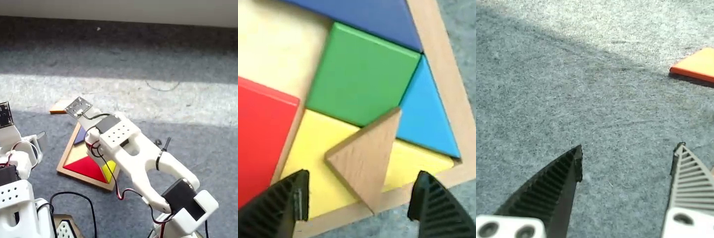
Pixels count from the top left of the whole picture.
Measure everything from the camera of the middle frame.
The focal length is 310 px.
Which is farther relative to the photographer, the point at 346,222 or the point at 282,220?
the point at 346,222

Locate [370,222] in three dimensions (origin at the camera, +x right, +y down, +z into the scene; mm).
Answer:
(7, 52, 158)

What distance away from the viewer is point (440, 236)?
9.0 centimetres

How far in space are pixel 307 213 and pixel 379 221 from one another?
0.173 feet

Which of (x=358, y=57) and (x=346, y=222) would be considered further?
(x=346, y=222)

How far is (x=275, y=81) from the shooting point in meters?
0.13

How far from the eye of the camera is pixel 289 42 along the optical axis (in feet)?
0.40

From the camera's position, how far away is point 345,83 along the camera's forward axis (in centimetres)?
12.2

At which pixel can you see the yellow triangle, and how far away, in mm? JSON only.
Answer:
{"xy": [310, 155], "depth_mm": 131}

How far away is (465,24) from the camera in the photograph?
0.417ft

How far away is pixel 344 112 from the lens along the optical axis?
126mm

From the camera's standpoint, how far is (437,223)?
94 mm

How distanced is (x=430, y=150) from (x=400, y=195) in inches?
0.95

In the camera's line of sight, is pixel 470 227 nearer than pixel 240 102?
Yes

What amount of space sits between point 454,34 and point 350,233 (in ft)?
0.35

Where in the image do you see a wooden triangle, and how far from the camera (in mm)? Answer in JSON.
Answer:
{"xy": [365, 158], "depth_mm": 124}

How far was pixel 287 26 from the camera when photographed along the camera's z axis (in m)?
0.12

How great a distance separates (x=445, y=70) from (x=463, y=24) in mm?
20

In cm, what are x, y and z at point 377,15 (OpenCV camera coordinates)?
(0.7, -3.7, 11.5)
